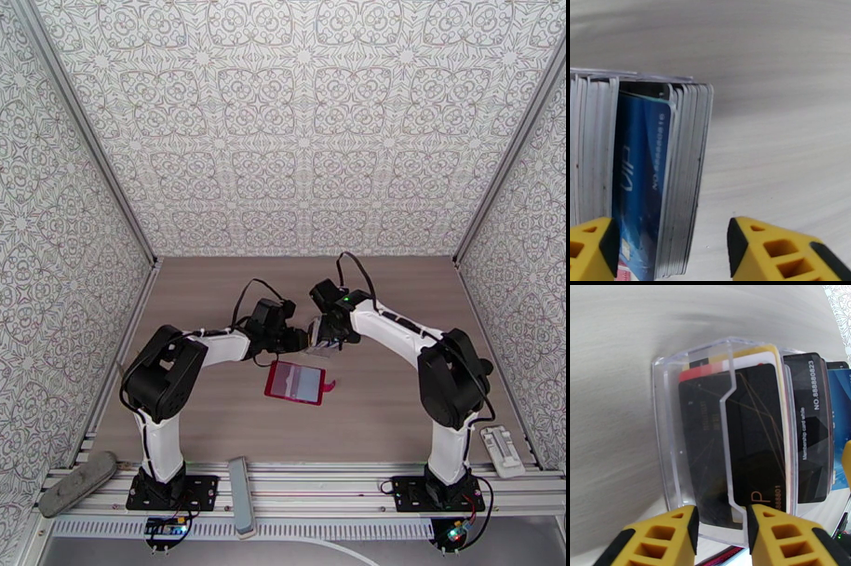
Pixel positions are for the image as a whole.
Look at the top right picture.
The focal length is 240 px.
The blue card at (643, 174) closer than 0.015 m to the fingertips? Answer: no
